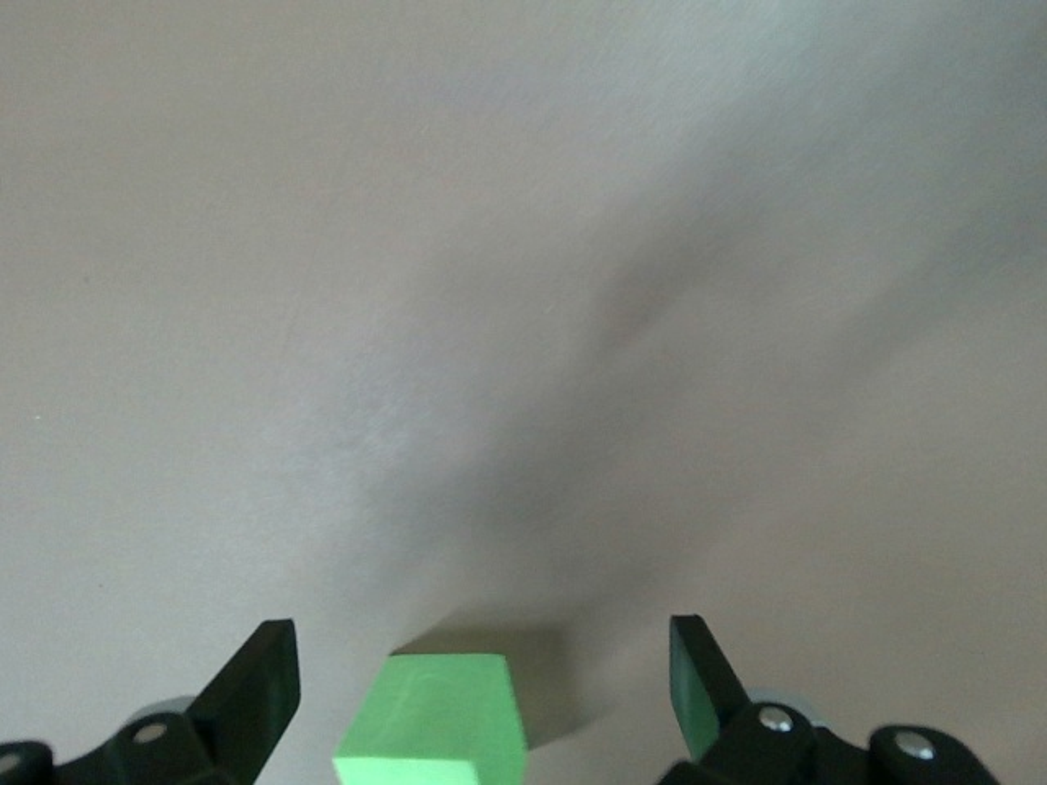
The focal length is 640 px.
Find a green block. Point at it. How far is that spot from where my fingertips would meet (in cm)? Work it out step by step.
Where the fingertips would meet: at (485, 625), depth ~ 16.4 cm
Green block: at (437, 720), depth ~ 26.4 cm
Ahead = object depth - fingertip depth = 26.4 - 16.4 = 10.0 cm
Right of the fingertips ~ -2.7 cm
Down from the fingertips ~ 7.7 cm
Straight-line distance = sqrt(ahead**2 + right**2 + down**2) = sqrt(10.0**2 + (-2.7)**2 + 7.7**2) = 12.9 cm
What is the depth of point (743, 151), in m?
0.207
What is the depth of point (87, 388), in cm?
28.5
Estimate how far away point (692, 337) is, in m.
0.230
